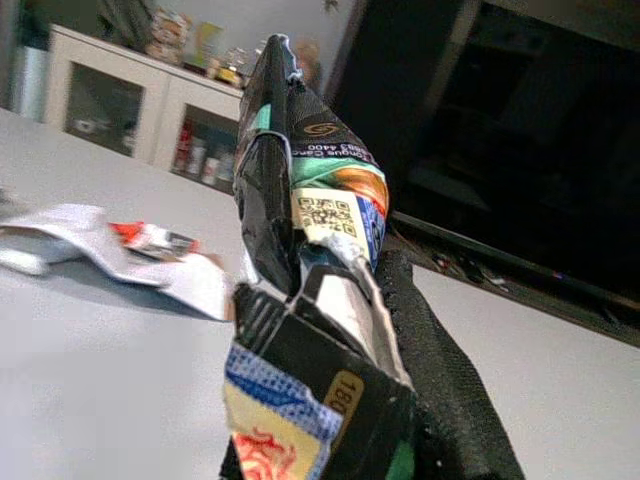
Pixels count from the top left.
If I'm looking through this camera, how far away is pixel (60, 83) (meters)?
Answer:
roughly 1.150 m
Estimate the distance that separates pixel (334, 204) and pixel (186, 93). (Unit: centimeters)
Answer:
roughly 115.5 cm
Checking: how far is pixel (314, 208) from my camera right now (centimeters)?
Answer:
roughly 8.2 cm
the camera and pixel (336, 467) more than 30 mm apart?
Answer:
yep
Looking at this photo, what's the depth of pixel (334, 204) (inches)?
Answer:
roughly 3.4 in
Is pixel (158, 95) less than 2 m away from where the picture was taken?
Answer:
yep
